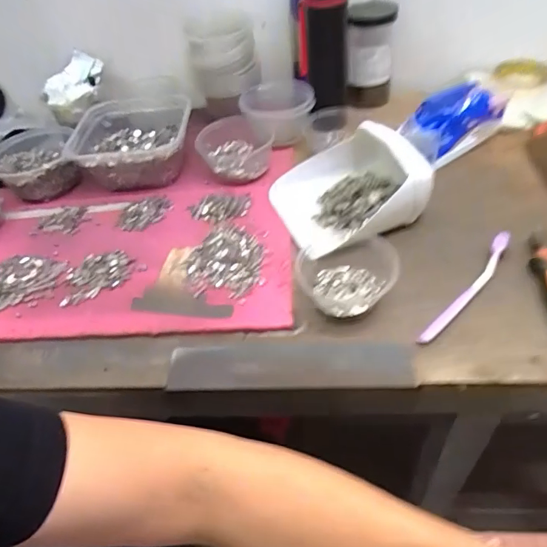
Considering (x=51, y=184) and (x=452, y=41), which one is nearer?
(x=51, y=184)

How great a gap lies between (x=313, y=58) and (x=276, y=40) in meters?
0.070

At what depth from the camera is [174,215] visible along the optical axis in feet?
2.078

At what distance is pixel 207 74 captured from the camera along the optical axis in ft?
2.441

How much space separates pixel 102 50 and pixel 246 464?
80.4 centimetres

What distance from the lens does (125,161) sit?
0.641 m

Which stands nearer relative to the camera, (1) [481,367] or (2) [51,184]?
(1) [481,367]

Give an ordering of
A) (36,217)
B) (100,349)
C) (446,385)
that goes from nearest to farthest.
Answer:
(446,385)
(100,349)
(36,217)

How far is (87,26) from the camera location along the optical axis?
810 millimetres

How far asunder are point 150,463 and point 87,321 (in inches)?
11.12

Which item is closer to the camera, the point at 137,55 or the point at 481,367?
the point at 481,367

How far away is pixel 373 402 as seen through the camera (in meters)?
0.457

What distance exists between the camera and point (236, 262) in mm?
542

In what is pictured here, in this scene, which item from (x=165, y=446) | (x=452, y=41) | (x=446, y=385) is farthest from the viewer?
(x=452, y=41)

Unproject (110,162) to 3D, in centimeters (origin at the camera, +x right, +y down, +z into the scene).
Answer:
(-23.1, -15.7, 63.8)

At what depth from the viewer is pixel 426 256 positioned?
0.538m

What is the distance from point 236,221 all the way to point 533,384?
1.277ft

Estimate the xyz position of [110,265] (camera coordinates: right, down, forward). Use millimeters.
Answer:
(-205, -10, 566)

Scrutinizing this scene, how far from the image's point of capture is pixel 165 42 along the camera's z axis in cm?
74.2

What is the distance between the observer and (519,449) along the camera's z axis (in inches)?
40.70

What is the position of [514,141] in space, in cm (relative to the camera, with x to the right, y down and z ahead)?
(36.0, -19.7, 67.2)

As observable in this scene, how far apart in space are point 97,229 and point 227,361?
30.1 centimetres

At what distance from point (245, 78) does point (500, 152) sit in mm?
401
